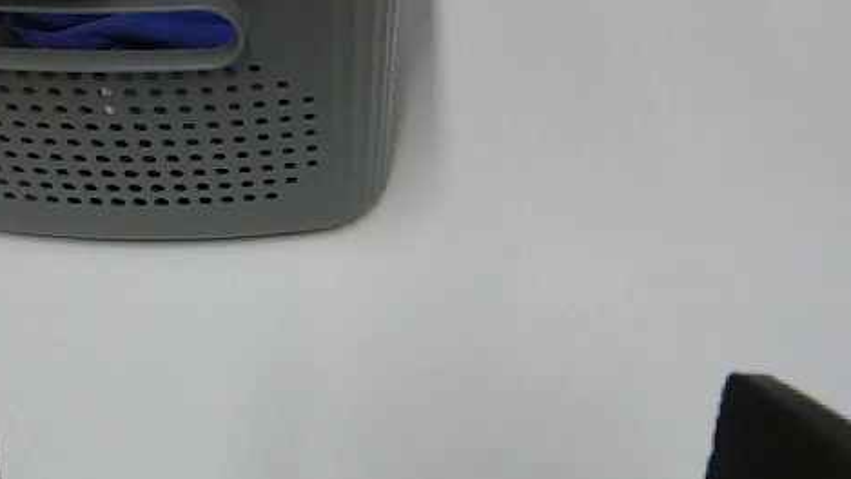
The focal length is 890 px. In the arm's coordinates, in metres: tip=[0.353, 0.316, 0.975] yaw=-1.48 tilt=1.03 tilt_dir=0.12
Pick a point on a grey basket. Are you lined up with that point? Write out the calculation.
Grey basket: pixel (178, 153)
Where the gripper would land, going straight down: below the image
Gap right in the image ≈ -0.080 m
Gap up in the image ≈ 0.213 m
Image right, in the arm's axes = (cos(yaw), sin(yaw)) = (cos(-1.48), sin(-1.48)) = (0.091, -0.996)
Image up, in the arm's axes = (-sin(yaw), cos(yaw)) = (0.996, 0.091)
Move = gap right × image right + gap up × image up = -0.080 × (0.091, -0.996) + 0.213 × (0.996, 0.091) = (0.205, 0.099) m
Goal = tip + move = (0.353, 0.316) + (0.205, 0.099) = (0.558, 0.415) m
Distance to move = √(0.205² + 0.099²) = 0.228 m
Lined up (within 0.02 m)? 0.228 ≥ 0.02, so no
